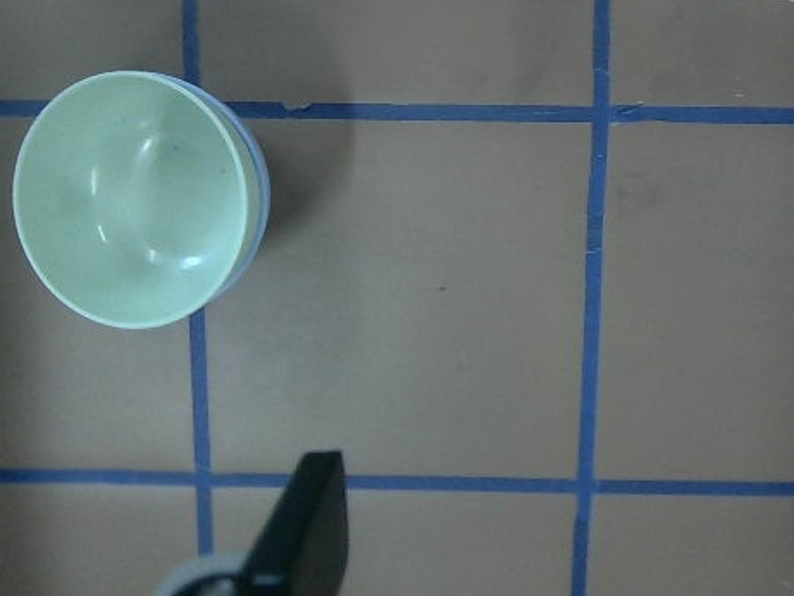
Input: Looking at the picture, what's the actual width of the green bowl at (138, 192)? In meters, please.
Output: about 0.137 m
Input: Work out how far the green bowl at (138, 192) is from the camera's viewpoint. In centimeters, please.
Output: about 48.3 cm
